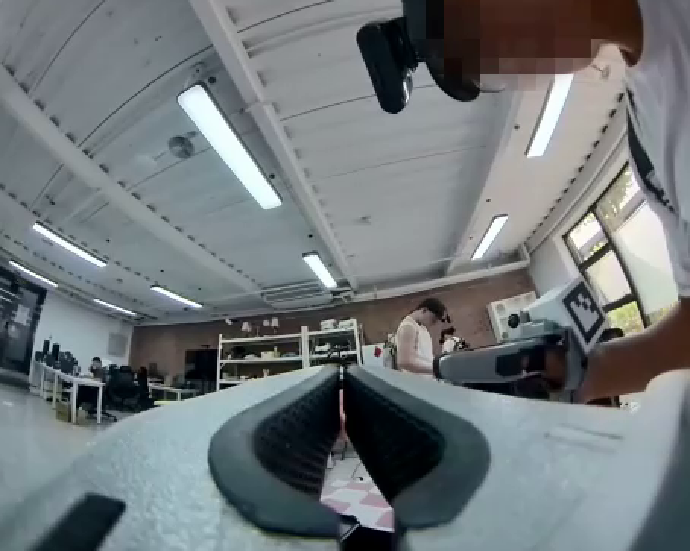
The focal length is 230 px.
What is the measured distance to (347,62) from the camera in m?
1.277

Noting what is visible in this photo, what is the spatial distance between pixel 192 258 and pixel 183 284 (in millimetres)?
1583

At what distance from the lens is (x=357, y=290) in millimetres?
4921

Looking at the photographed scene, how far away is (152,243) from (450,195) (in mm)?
4359

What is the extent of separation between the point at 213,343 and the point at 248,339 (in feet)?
3.436

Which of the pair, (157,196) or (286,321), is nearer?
(157,196)

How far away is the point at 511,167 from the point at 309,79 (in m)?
2.594

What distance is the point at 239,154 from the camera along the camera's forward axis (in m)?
1.492

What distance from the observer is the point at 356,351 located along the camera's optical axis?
4.243 metres

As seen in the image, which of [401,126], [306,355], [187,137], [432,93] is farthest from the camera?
[306,355]

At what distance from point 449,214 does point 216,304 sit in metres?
4.994

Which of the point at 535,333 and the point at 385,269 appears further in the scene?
the point at 385,269

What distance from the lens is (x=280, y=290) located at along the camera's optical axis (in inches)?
180.85

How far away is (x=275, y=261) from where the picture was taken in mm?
3813

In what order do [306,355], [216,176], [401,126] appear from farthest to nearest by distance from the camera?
[306,355], [216,176], [401,126]

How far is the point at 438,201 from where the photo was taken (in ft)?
9.334

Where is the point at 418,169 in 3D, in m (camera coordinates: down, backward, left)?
(-1.169, -2.321, -0.822)

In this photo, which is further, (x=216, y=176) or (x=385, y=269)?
(x=385, y=269)

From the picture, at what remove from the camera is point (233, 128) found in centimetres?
131.6

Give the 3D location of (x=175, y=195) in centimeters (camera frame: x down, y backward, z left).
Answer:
(-89.3, -217.8, 194.7)

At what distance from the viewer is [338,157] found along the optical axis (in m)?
2.078

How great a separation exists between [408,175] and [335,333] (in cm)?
318.8

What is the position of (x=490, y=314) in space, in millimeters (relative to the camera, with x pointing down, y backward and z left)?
(875, -4402, -3048)
